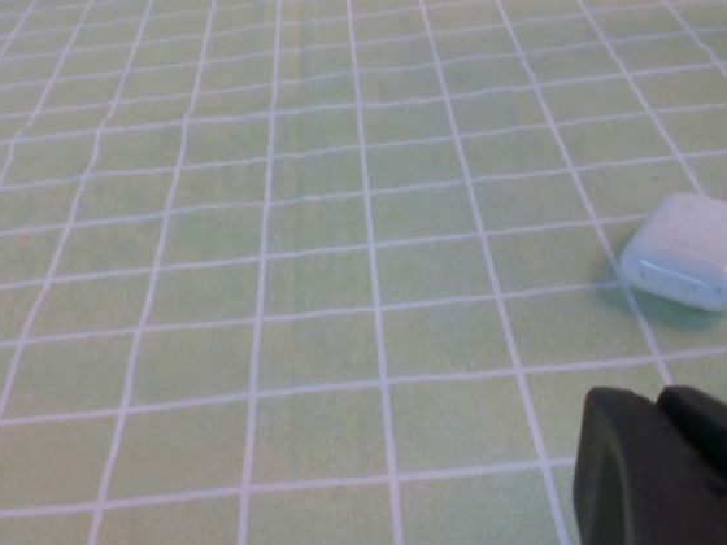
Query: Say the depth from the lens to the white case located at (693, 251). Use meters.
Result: 0.290 m
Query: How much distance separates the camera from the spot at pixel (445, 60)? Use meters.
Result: 0.463 m
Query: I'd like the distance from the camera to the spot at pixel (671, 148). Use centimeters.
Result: 37.4 cm
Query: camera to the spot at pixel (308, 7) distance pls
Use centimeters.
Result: 54.1 cm
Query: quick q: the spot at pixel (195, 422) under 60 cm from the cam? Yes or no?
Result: yes
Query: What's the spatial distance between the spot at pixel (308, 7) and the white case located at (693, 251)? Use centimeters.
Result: 34.4 cm
